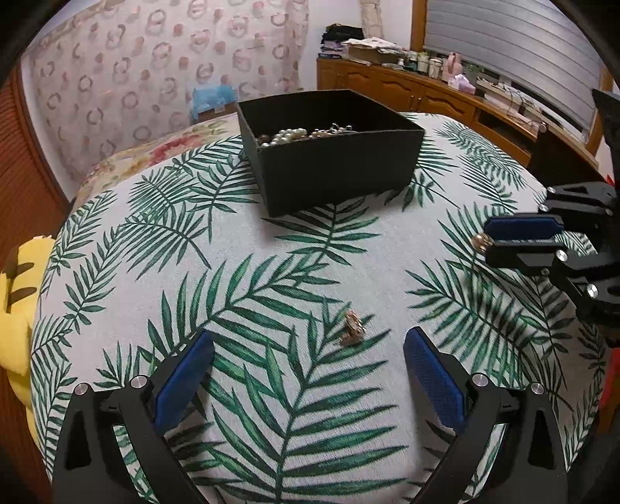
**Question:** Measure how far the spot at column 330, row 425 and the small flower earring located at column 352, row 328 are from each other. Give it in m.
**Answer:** 0.049 meters

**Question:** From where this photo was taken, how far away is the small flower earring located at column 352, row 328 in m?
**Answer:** 0.112 meters

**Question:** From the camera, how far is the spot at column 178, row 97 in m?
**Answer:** 1.304 meters

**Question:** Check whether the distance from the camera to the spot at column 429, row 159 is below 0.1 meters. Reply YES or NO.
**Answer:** NO

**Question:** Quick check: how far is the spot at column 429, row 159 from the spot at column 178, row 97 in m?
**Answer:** 1.971 meters

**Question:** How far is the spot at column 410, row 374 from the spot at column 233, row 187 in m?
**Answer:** 0.191 meters

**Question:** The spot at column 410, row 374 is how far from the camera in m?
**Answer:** 0.103 meters

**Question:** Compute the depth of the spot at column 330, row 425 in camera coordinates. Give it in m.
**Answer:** 0.090 meters

